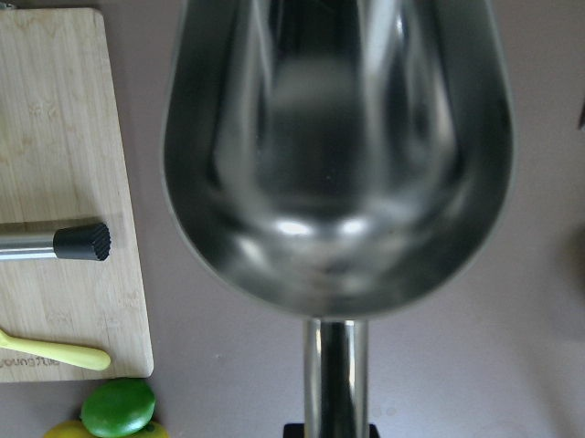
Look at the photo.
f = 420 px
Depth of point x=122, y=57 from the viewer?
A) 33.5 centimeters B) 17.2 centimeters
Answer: A) 33.5 centimeters
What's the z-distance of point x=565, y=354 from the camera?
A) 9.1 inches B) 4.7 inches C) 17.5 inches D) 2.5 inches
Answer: C) 17.5 inches
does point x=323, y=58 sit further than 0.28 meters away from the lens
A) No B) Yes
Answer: A) No
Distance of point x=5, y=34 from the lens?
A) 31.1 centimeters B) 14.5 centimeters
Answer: A) 31.1 centimeters
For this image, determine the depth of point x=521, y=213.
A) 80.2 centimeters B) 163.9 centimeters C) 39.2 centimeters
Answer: C) 39.2 centimeters
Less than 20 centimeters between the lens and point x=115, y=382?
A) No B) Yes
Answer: A) No
